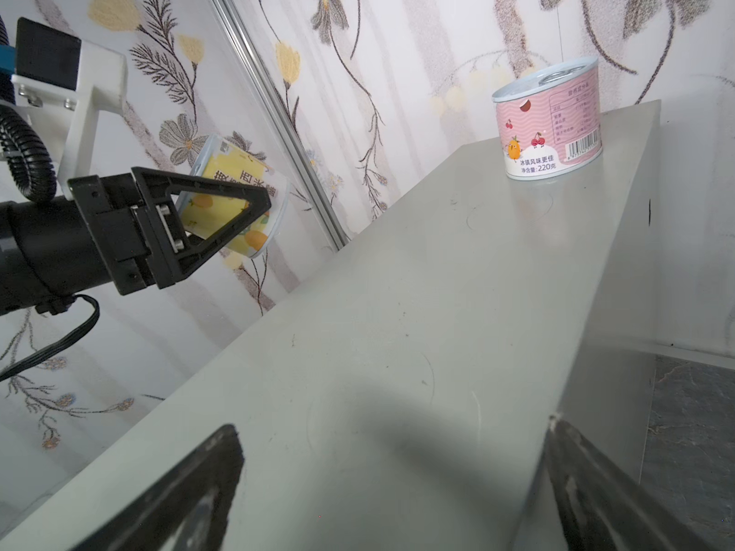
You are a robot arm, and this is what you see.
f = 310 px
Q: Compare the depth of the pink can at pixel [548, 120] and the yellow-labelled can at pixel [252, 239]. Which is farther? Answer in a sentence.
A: The yellow-labelled can is further.
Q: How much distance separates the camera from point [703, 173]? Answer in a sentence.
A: It's 32.9cm away.
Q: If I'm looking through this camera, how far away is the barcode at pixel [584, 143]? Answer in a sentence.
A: The barcode at pixel [584, 143] sits about 21.7cm away.
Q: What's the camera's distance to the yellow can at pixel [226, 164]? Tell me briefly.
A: Roughly 23.1cm from the viewpoint.
